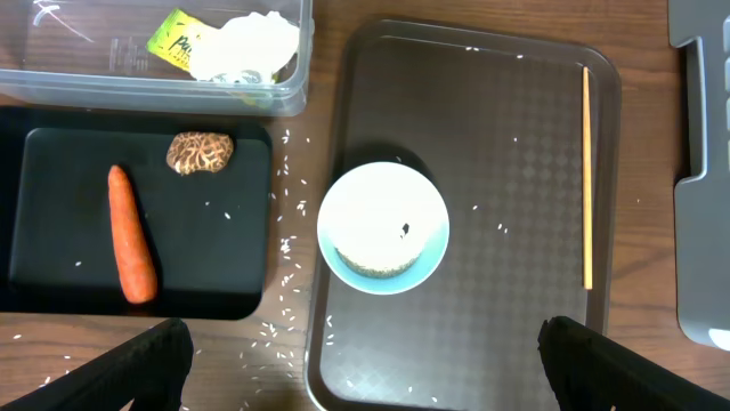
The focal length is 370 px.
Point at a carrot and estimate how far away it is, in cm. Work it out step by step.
Pixel: (131, 233)
Edge pixels: (115, 164), (142, 302)
Apparent size = sqrt((142 - 115)^2 + (302 - 164)^2) = 141 px
Physical size: about 13.7 cm
Distance = focal length * physical size / apparent size = 370 * 13.7 / 141 = 36.0 cm
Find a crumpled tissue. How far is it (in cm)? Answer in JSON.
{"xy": [257, 45], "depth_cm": 36.6}
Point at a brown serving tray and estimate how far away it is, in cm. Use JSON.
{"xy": [513, 127], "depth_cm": 39.7}
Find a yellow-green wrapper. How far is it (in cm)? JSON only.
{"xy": [175, 38], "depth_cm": 37.2}
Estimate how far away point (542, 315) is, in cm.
38.4
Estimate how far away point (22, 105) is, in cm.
37.3
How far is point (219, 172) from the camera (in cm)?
37.9
